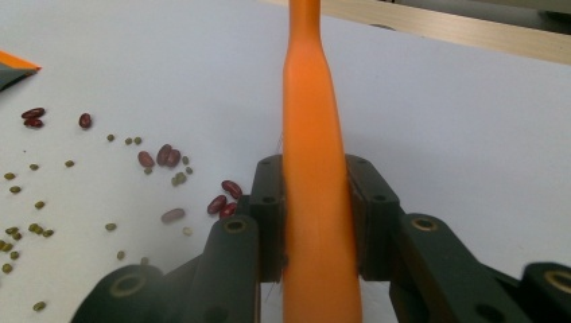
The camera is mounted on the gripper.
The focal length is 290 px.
Estimate the camera's range to the spot at pixel (151, 218). [centimetres] Number only.
18.6
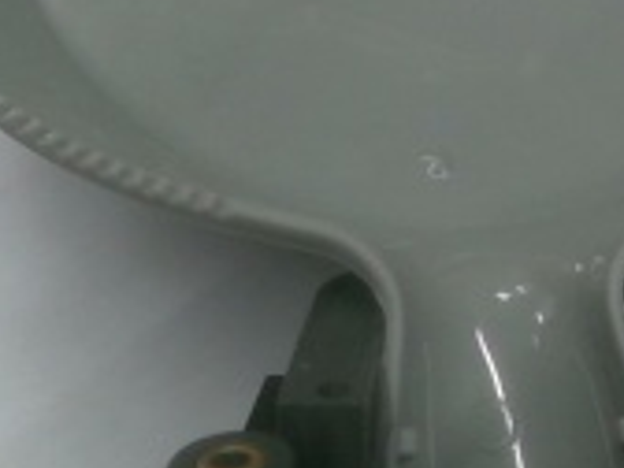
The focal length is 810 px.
Estimate the camera's range to the spot at pixel (603, 20). [centimetres] Number only.
14.7
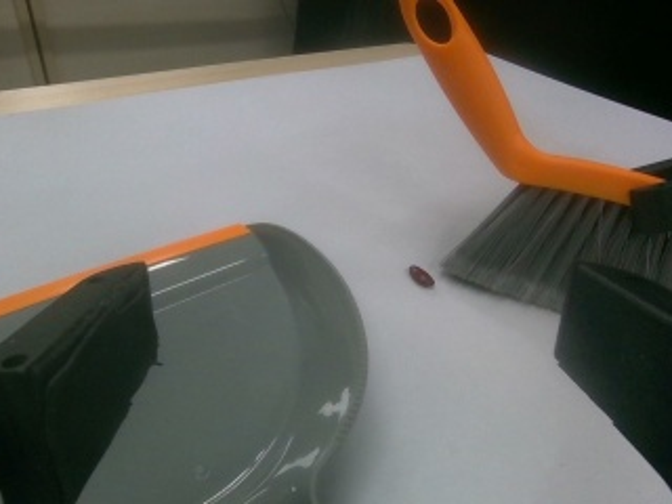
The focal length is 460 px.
Estimate the camera's range to the spot at pixel (574, 442). [centimetres] Number only.
19.1
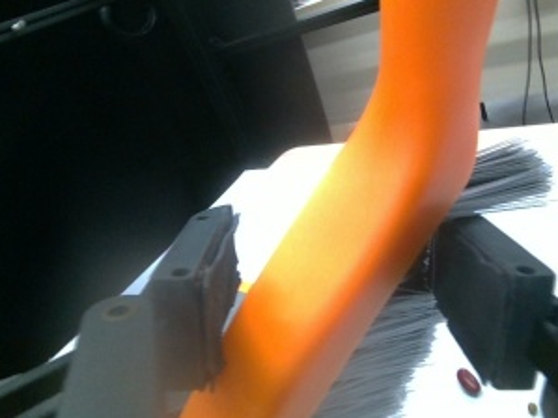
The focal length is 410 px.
Estimate the camera's range to the spot at pixel (21, 236). [centimetres] Number only.
98.2
